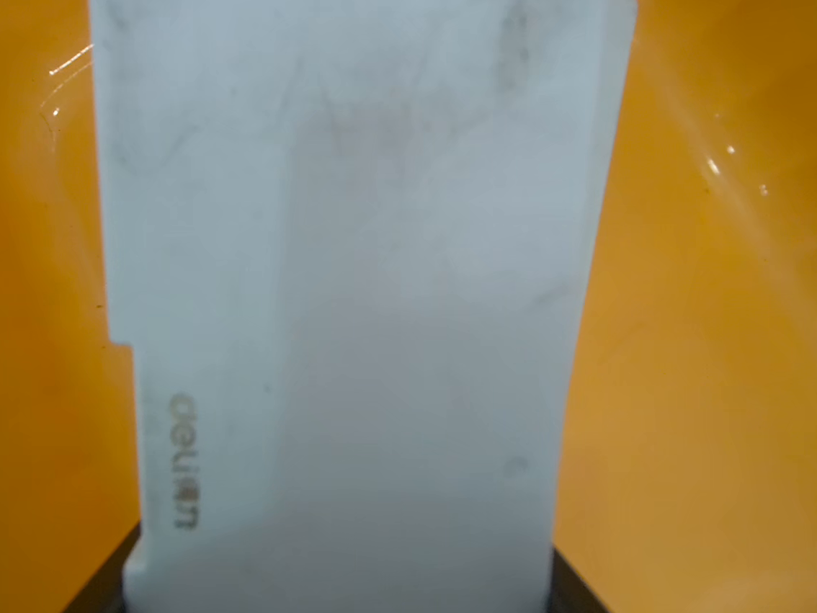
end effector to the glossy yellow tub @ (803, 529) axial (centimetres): 3.1
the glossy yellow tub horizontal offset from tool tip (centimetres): right: 13.2
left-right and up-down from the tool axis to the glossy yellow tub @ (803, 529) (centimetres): right: 13.2, down: 3.5
